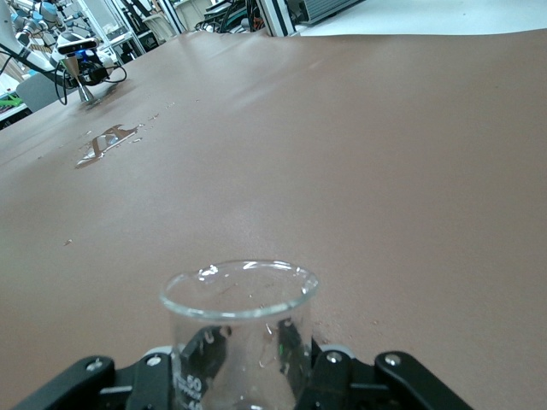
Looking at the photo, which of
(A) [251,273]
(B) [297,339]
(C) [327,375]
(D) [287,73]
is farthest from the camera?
(D) [287,73]

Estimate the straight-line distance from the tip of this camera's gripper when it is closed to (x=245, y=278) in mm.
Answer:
29

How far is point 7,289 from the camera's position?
1.038 feet

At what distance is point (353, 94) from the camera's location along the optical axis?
1.152 feet

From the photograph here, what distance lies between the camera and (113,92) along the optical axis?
1.018m

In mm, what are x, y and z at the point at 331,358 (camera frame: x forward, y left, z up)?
(114, -19, -53)

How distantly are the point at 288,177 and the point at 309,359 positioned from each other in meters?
0.179

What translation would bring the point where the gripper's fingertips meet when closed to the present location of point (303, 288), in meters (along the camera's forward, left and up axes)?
(0.004, -0.025, 0.018)

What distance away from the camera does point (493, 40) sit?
12.69 inches

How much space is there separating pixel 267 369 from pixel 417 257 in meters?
0.101

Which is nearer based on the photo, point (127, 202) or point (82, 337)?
point (82, 337)

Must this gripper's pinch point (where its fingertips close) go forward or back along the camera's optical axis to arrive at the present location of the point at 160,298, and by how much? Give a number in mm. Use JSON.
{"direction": "forward", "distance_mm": 49}

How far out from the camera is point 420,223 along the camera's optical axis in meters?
0.187

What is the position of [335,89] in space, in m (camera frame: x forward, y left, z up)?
(0.379, -0.069, 0.135)

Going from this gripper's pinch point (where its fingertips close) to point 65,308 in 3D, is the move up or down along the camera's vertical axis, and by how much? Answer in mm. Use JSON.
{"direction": "down", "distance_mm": 20}

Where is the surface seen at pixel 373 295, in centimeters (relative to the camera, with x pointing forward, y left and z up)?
(16.5, -4.9, -4.4)

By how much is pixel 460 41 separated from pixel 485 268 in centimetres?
30.3

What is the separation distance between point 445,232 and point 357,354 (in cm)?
8.1

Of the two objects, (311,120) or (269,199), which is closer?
(269,199)

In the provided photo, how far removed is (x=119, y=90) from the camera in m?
1.019

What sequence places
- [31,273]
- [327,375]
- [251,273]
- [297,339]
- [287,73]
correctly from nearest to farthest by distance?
[327,375] < [297,339] < [251,273] < [31,273] < [287,73]

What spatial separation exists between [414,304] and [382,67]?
0.309 meters

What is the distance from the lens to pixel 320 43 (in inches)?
21.54

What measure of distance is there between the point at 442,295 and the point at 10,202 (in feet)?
2.105

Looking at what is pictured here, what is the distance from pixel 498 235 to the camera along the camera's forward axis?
16.3cm

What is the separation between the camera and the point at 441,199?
195 mm

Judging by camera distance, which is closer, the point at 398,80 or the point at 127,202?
the point at 398,80
